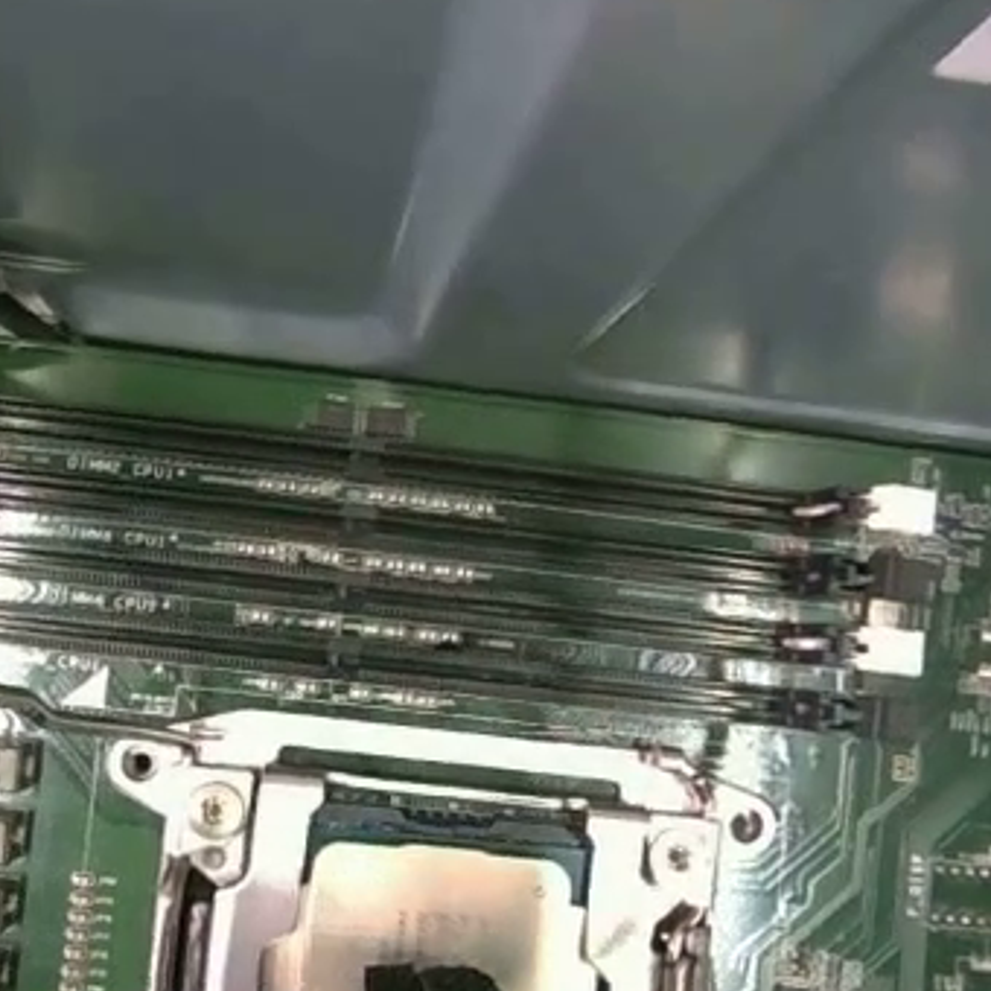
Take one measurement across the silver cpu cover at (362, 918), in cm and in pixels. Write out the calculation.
Actual span: about 8.2 cm
Opposite edges: (156, 923), (707, 910)
Apparent span = sqrt((707 - 156)^2 + (923 - 910)^2) = 551 px
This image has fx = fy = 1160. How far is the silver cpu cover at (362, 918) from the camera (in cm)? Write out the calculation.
Depth = focal length * actual span / apparent span = 1160 * 8.2 / 551 = 17.3 cm
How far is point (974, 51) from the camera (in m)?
0.078
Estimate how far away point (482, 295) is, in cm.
14.3
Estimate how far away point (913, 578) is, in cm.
16.6
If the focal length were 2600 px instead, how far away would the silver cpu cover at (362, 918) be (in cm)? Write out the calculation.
Depth = focal length * actual span / apparent span = 2600 * 8.2 / 551 = 38.7 cm
